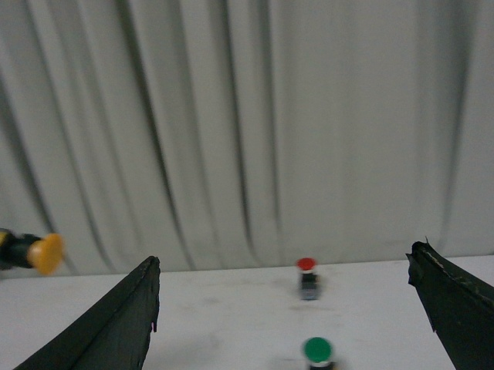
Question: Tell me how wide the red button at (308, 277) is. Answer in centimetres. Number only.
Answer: 3.7

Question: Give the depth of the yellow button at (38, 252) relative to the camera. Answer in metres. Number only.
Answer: 0.276

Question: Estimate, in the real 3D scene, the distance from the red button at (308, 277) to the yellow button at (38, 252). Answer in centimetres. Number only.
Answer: 44.4

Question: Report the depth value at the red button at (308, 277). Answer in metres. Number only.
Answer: 0.580

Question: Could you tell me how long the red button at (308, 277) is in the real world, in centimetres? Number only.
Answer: 8.3

